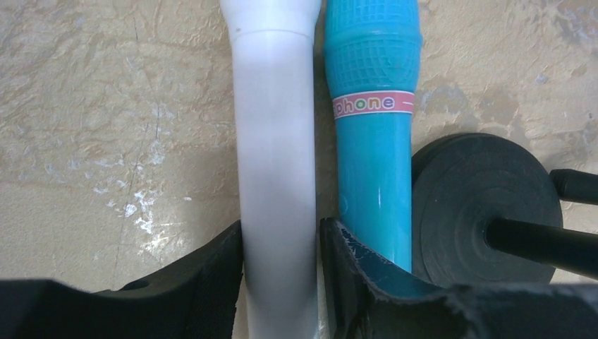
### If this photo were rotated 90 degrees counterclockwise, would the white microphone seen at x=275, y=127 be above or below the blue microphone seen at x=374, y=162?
below

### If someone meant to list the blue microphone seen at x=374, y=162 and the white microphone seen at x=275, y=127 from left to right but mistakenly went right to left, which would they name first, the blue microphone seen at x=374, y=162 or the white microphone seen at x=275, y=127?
the blue microphone

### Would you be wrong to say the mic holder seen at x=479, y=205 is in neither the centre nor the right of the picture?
yes

